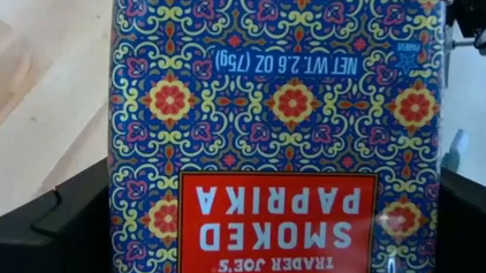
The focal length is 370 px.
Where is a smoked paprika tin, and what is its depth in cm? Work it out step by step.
Location: (275, 129)
Opposite edges: (109, 133), (438, 133)
Apparent size = 438 - 109 = 329 px
True size: about 6.0 cm
Distance from the camera = focal length * true size / apparent size = 370 * 6.0 / 329 = 6.7 cm
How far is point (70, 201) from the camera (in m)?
0.069
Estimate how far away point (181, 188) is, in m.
0.066
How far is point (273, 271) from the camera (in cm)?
6.9
